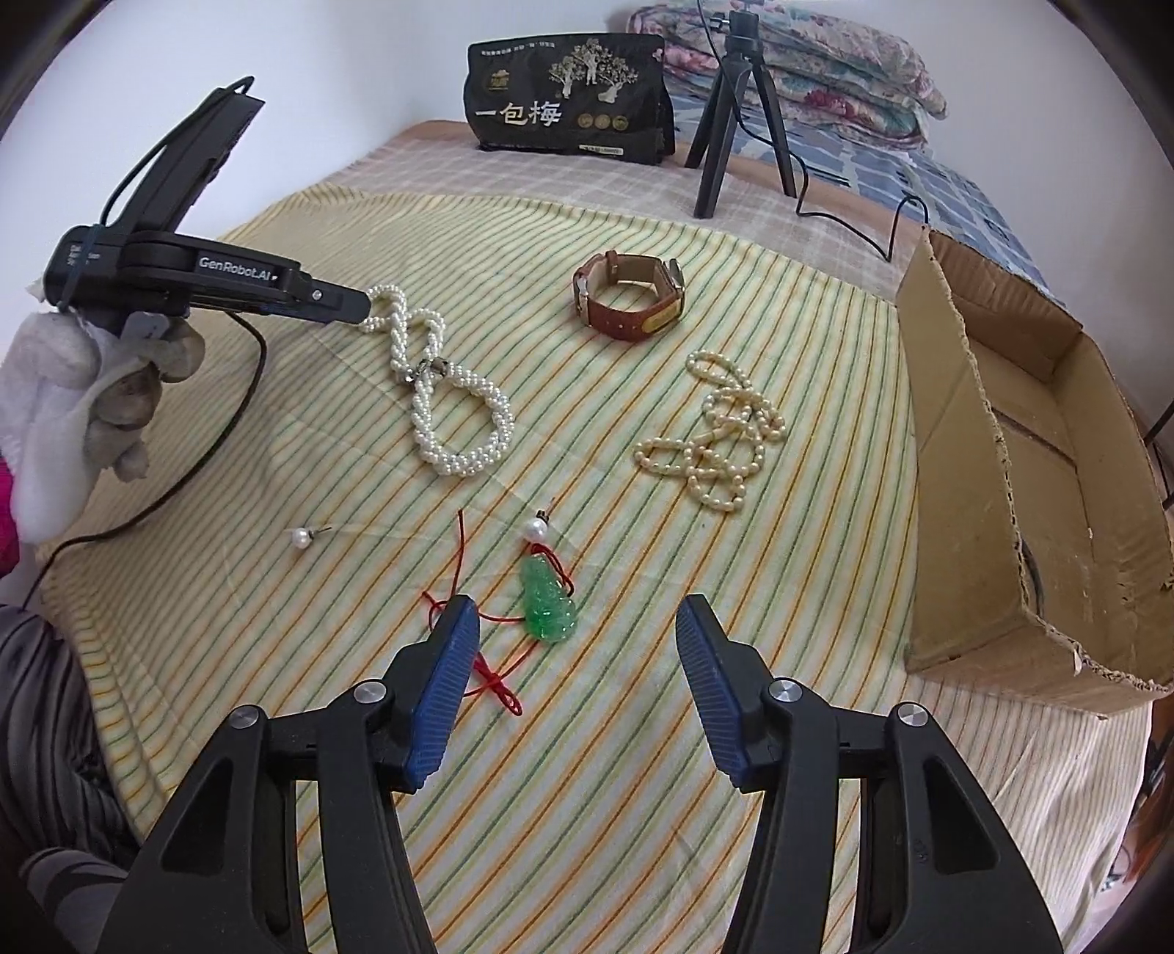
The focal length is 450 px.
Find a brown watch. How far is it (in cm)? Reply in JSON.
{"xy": [605, 269], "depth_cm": 22.5}
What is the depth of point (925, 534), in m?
0.138
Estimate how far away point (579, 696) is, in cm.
12.7
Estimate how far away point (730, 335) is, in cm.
20.9
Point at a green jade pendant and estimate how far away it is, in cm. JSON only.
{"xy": [552, 617], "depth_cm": 13.8}
